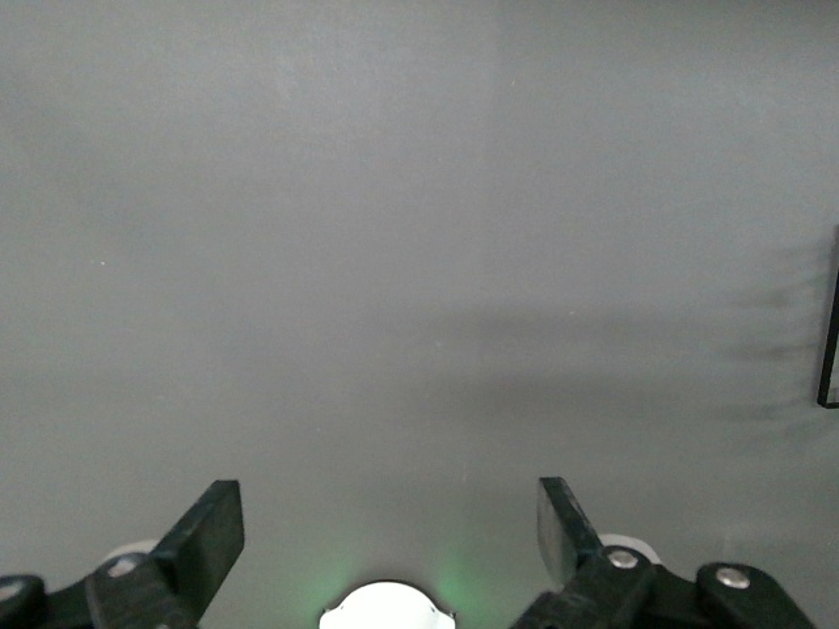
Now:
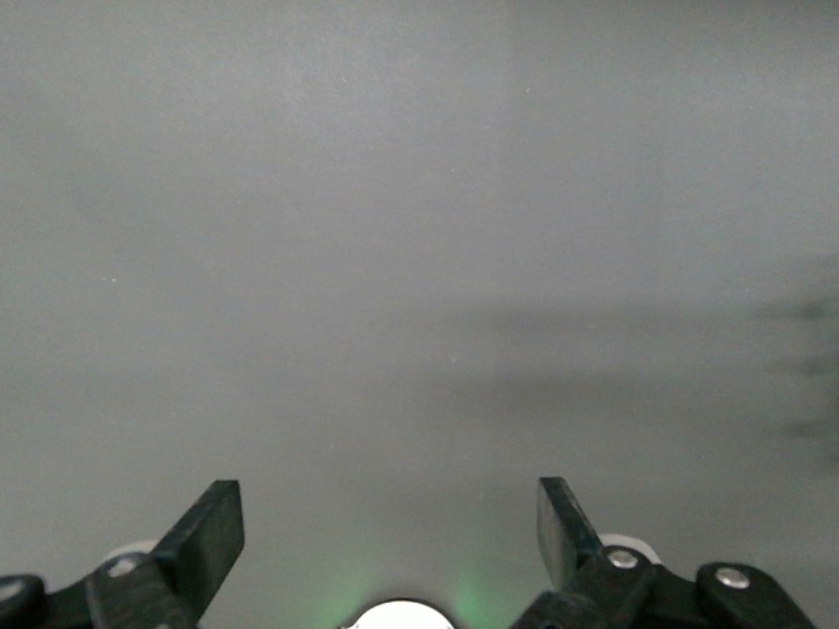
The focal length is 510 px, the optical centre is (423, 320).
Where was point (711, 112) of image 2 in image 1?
[686, 108]
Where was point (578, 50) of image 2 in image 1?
[561, 45]
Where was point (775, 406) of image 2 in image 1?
[744, 391]
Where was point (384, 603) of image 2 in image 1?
[369, 584]
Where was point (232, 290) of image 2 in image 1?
[222, 274]
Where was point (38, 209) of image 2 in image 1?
[26, 190]
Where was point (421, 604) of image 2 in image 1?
[405, 585]
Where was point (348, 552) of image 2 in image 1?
[333, 534]
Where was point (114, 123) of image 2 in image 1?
[105, 106]
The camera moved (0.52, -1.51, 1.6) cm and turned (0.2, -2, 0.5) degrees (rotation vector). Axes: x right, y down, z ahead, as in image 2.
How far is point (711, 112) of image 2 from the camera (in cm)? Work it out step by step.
Match in image 1: (686, 108)
Lens distortion: small
With the camera's turn undone = (686, 108) rotated by (-0.2, 2, -0.5) degrees = (707, 104)
Disparity in y = 104 - 112 = -8 px, too small to triangulate
Depth ~ 49.8 cm
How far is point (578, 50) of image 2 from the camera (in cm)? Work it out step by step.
Match in image 1: (561, 45)
Lens distortion: small
With the camera's turn undone = (561, 45) rotated by (-0.2, 2, -0.5) degrees = (578, 43)
Disparity in y = 43 - 50 = -7 px, too small to triangulate
Depth ~ 48.5 cm
